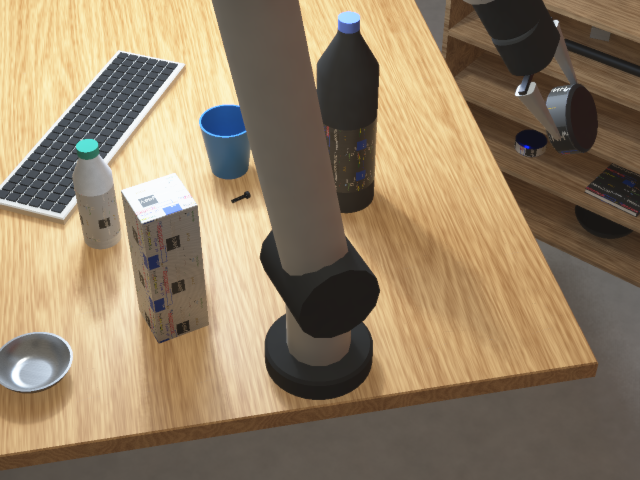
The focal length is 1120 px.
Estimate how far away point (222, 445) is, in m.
2.53
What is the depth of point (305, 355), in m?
1.41
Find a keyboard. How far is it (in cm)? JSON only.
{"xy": [88, 117], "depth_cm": 183.5}
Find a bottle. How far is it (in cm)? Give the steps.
Pixel: (96, 197)
Edges: (76, 197), (114, 190)
Span in pixels = √((114 - 76)² + (197 - 190)²) = 39 px
True span ≈ 5.2 cm
Depth = focal length × true span / span in pixels = 1120 × 5.2 / 39 = 149.3 cm
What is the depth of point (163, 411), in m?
1.41
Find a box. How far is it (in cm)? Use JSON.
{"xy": [166, 256], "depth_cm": 140.0}
